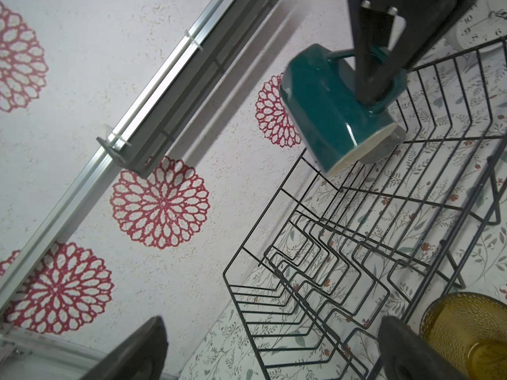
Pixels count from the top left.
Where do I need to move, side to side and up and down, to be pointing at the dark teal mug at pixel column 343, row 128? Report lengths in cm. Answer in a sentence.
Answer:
To point right at the dark teal mug at pixel column 343, row 128, I need to shift 5.2 centimeters to the right and 5.4 centimeters up.
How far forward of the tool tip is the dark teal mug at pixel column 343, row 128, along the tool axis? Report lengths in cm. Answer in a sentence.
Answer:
Counting only the direction the gripper points, the dark teal mug at pixel column 343, row 128 is ahead of the jaw tips by 12.8 centimeters.
